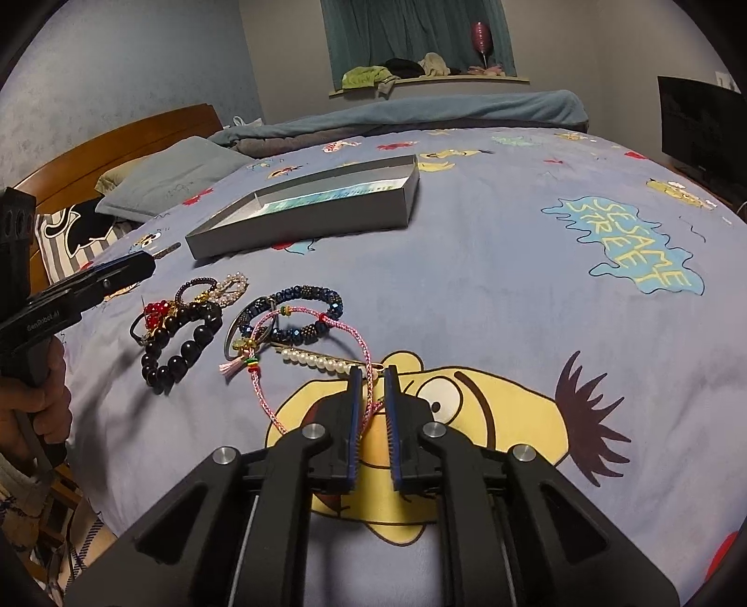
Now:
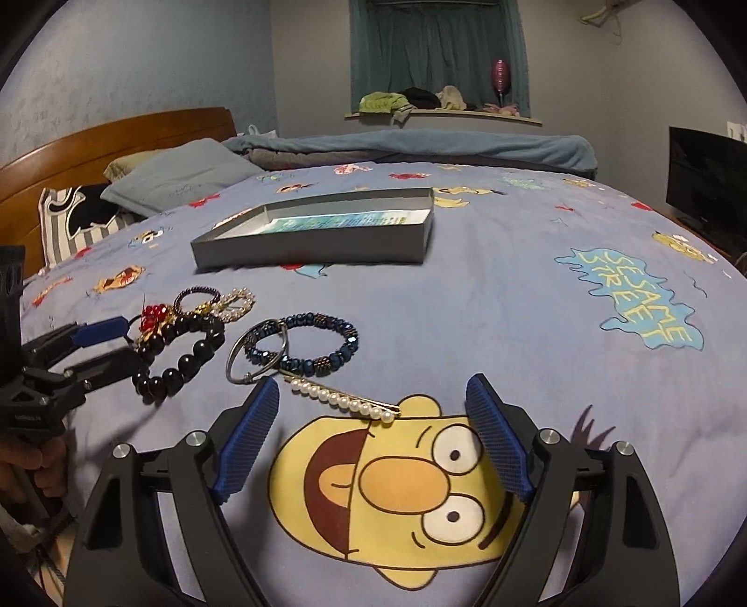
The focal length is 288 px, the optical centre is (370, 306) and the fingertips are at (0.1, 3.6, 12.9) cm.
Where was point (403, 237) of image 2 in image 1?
[386, 204]
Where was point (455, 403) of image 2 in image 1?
[436, 357]
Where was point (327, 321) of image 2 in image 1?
[313, 291]
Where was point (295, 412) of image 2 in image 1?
[287, 380]
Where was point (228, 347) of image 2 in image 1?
[225, 328]
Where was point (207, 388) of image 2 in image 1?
[210, 369]
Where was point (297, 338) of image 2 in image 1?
[286, 311]
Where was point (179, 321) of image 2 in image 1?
[180, 313]
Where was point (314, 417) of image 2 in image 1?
[304, 382]
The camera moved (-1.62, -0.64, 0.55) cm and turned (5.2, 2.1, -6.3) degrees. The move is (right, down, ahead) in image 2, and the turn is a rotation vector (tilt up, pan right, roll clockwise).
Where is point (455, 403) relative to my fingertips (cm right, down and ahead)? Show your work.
In image 1: (436, 357)
Lens distortion: too large to triangulate
Depth ≈ 12.4 cm
Right of the camera ≈ 4.0 cm
Down from the camera ≈ 4.5 cm
Offset = (right, down, depth) - fingertips = (4.0, 4.5, 12.4) - (0.1, 3.6, 12.9) = (3.9, 0.9, -0.5) cm
Between the fingers? maybe
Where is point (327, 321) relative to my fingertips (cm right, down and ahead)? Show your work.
In image 1: (313, 291)
Lens distortion: small
Without the rotation = (313, 291) rotated by (-5.2, -2.1, 6.3) degrees = (303, 310)
Shift in x = 303 - 327 = -24 px
Pixels from centre = 303 - 370 = -67 px
Depth = (focal length × move right - pixels from centre × move ahead) / shift = (288 × (-1.62) - (-67) × 0.55) / (-24) = (-466.56 - (-36.85)) / (-24) = -429.71 / (-24) = 17.9 cm
Right of the camera = (x - centre x) × depth / focal length = (327 - 370) × 17.9 / 288 = -2.7 cm
Down from the camera = (y - centre y) × depth / focal length = (321 - 306) × 17.9 / 288 = 0.9 cm
Offset = (right, down, depth) - fingertips = (-2.7, 0.9, 17.9) - (0.1, 3.6, 12.9) = (-2.8, -2.7, 5.0) cm
Between the fingers? no
